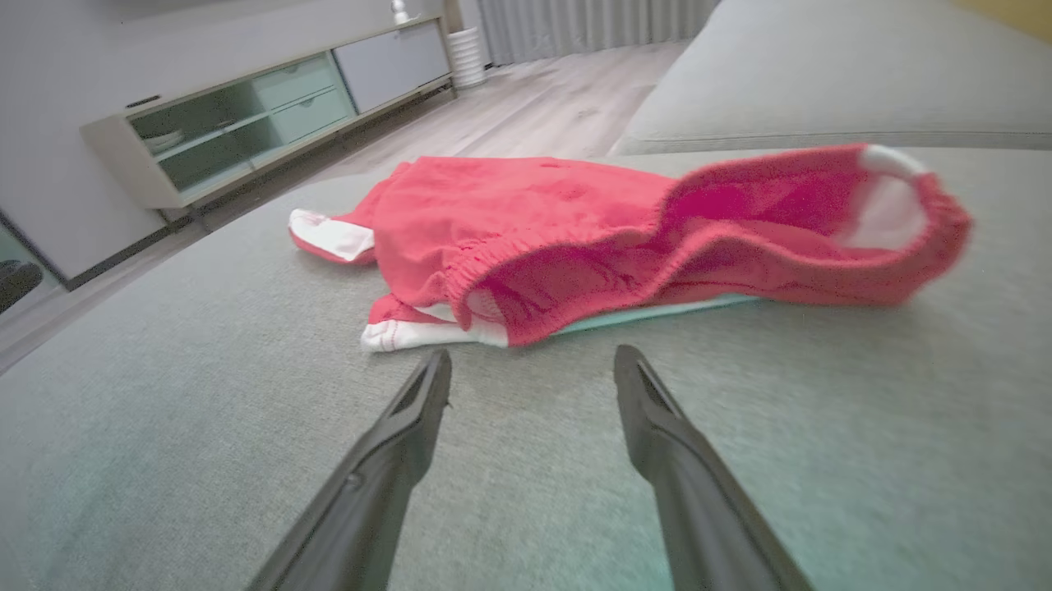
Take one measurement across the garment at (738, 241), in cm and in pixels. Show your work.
Actual span ≈ 32.7 cm
Endpoints: (325, 256), (967, 233)
Span in the image = √((967 − 325)² + (256 − 233)²) = 642 px
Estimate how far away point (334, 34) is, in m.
2.19
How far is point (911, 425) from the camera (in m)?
0.12
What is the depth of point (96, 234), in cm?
154.1
